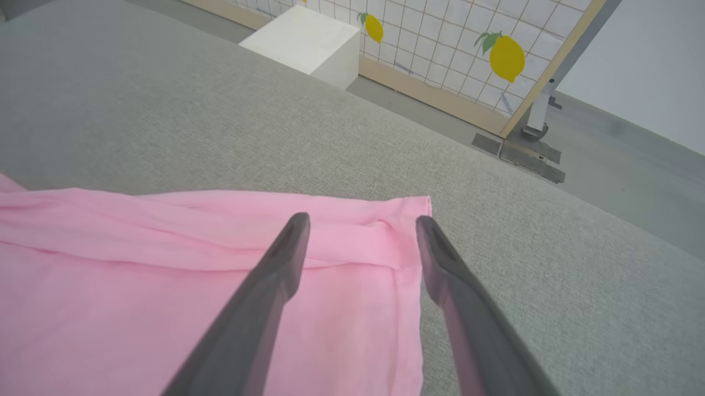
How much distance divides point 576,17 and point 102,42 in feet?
2.416

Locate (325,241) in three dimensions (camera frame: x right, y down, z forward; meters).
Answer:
(-0.018, 0.030, 0.177)

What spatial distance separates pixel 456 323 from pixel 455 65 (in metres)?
0.727

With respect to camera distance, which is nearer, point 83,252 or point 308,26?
point 83,252

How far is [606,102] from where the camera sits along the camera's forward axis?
26.35 inches

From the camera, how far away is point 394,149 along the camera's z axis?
256 mm

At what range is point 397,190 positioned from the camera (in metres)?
0.227

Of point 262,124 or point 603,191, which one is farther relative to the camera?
point 603,191

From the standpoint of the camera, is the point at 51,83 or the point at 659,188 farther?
the point at 659,188

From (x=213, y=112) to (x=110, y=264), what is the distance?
156mm

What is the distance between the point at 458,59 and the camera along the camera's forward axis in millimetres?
648

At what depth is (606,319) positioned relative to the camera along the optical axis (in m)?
0.185

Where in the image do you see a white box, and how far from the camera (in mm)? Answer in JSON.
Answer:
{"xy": [309, 38], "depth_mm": 701}

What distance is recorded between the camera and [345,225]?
0.186m

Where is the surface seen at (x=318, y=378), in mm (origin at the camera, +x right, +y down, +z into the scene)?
(-18, 95, 140)

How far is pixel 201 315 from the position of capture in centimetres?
15.2

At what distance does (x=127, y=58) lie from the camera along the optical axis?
0.297m

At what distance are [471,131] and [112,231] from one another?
78.8 cm
